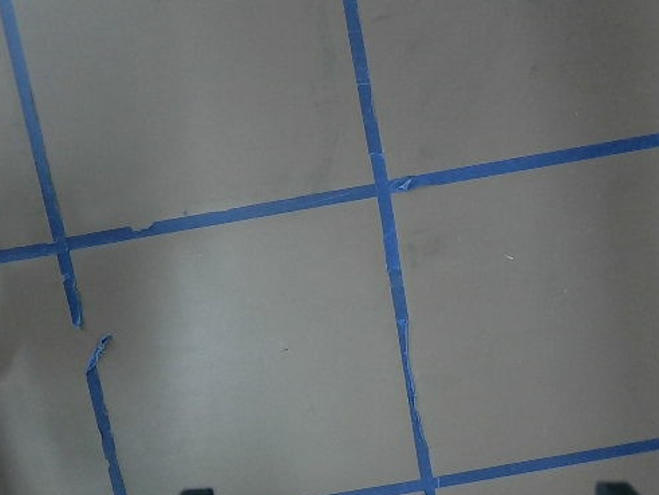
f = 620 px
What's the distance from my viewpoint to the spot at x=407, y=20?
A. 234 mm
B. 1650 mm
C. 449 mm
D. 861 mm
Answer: C
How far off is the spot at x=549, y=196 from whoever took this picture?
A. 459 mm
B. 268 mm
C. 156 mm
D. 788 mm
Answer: A
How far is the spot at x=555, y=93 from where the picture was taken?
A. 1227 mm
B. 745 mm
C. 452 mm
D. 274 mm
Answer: C
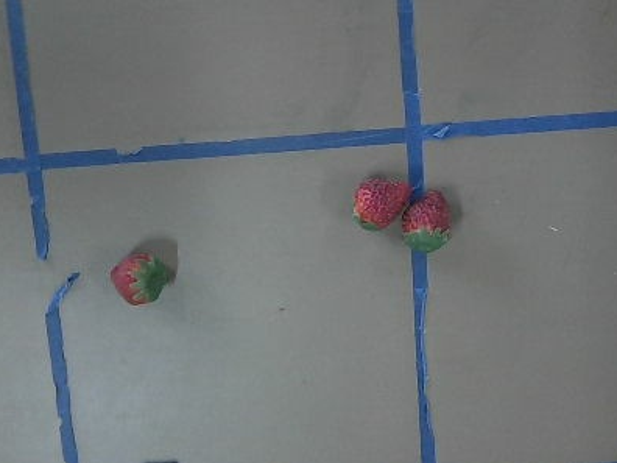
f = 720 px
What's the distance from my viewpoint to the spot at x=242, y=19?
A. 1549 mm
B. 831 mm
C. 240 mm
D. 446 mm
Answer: D
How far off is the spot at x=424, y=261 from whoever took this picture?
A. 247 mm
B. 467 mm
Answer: B
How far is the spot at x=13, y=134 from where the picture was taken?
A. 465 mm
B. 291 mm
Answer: A
